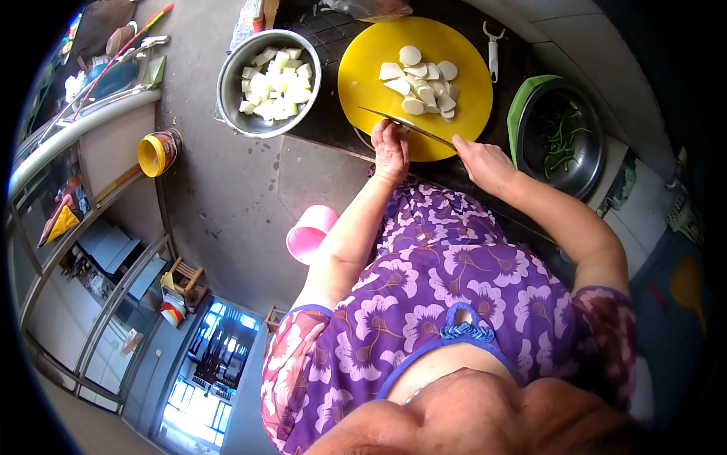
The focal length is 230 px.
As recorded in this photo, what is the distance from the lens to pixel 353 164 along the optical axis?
4.048 feet

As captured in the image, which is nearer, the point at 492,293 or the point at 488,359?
the point at 488,359

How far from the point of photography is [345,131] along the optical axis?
1.620ft

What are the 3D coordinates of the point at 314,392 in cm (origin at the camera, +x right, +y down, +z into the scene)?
(-4.6, 14.4, 17.2)

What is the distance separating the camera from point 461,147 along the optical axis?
1.111 ft

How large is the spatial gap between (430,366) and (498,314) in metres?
0.08

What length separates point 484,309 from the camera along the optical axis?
0.20m

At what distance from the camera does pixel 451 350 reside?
0.627 feet

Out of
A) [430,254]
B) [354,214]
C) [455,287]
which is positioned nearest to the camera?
[455,287]

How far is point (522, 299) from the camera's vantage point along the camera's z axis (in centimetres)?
17.8

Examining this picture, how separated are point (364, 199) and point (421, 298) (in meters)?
0.26

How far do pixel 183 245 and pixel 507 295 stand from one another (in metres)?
2.88

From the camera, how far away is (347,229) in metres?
0.41

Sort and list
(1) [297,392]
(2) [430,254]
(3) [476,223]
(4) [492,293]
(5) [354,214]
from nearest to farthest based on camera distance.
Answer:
(1) [297,392] < (4) [492,293] < (2) [430,254] < (3) [476,223] < (5) [354,214]

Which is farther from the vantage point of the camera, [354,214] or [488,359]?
[354,214]

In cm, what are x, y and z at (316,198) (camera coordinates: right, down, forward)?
(-30.8, -21.5, 144.9)

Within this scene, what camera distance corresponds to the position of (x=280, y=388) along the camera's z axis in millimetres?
161

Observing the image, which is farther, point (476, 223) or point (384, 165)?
point (384, 165)

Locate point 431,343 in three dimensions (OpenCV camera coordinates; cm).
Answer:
(6.0, 10.2, 19.1)

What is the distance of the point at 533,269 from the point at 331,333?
215 millimetres

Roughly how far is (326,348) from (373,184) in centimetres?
33.4

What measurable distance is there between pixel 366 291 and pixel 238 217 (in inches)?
70.04

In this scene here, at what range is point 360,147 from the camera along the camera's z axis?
1.683 feet
